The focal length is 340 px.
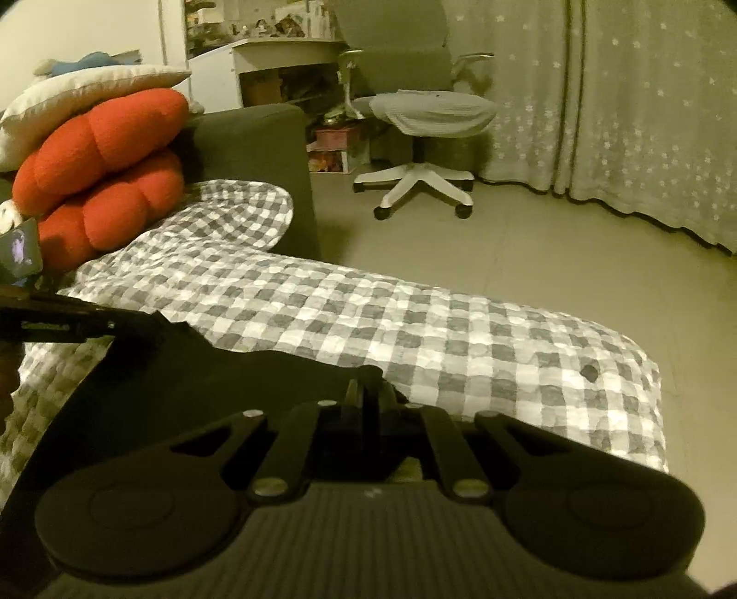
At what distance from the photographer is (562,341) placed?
0.23 meters

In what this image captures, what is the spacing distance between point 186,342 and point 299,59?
132.5cm

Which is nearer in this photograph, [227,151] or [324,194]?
[227,151]

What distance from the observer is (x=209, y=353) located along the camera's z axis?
0.23 m

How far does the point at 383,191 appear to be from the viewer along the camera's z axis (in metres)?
1.50

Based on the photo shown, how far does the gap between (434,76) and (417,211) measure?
2.087ft

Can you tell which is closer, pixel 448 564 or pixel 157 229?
pixel 448 564

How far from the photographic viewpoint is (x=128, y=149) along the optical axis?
392mm

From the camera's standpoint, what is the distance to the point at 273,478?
2.22 inches

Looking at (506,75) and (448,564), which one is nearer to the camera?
(448,564)

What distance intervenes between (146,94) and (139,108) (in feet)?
0.16

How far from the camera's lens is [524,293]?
936mm

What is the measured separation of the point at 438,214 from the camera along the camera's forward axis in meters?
1.32

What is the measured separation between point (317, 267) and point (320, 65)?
1.67 metres

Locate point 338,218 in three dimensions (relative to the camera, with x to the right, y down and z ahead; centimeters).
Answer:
(-12.6, -34.1, 131.8)

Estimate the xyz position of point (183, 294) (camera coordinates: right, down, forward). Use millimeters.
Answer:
(-188, -11, 309)

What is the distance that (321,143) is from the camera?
1.66 m

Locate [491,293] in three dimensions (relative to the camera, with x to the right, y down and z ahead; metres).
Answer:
(0.347, -0.035, 0.942)

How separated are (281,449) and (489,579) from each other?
4.9cm

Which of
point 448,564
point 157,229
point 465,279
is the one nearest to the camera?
point 448,564

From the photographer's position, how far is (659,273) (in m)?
0.98

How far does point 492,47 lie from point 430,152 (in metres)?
0.62

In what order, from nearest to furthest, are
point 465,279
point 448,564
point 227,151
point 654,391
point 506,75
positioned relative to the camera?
point 448,564
point 654,391
point 227,151
point 465,279
point 506,75
